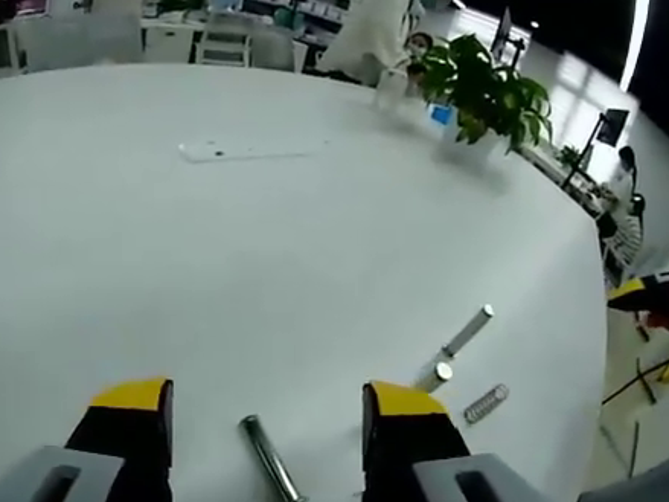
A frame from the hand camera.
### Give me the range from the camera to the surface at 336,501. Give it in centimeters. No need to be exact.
Around 14 cm.

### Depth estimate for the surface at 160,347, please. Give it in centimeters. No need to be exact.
Around 18 cm.

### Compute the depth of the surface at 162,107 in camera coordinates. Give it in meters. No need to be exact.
Around 0.45 m.

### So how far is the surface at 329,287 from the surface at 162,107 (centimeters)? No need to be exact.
Around 44 cm.

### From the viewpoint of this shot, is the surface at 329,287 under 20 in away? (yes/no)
Yes.

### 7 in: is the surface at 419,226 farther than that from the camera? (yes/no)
Yes.

